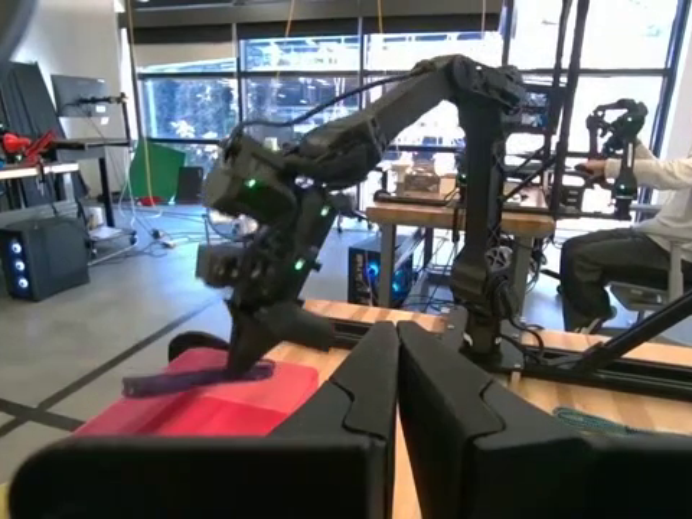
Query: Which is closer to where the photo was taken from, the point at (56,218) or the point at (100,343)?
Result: the point at (100,343)
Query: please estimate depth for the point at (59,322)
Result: roughly 2.82 m
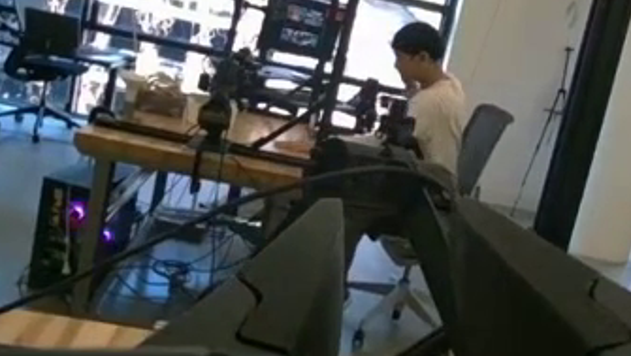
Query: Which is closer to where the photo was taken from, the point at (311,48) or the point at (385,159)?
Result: the point at (385,159)
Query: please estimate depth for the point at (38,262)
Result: roughly 2.47 m
